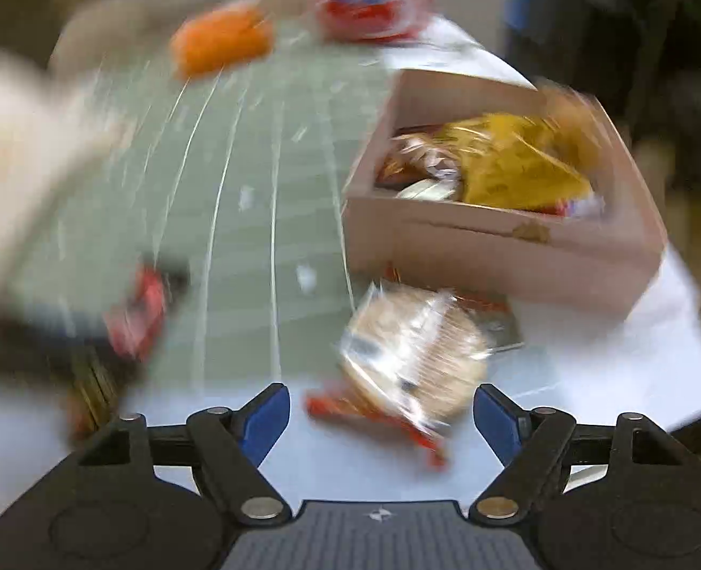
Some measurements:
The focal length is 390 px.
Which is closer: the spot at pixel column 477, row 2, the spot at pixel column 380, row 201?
spot at pixel column 380, row 201
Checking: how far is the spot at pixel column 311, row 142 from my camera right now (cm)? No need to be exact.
38
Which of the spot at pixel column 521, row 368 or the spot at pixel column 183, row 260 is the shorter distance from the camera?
spot at pixel column 521, row 368
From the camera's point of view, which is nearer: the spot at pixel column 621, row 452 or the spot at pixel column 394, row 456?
spot at pixel column 621, row 452
